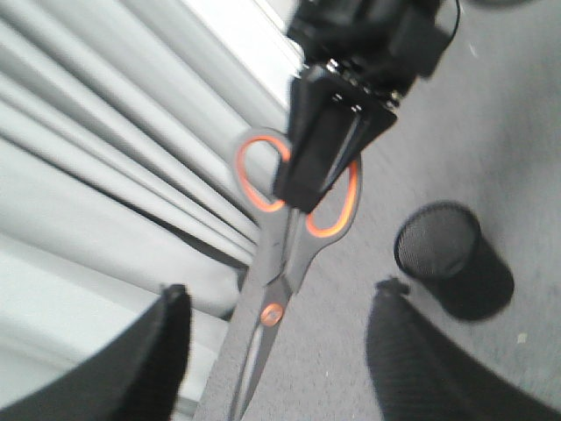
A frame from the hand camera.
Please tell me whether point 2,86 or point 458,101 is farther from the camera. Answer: point 458,101
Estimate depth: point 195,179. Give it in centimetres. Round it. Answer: 76cm
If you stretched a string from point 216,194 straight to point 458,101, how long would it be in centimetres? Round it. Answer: 44cm
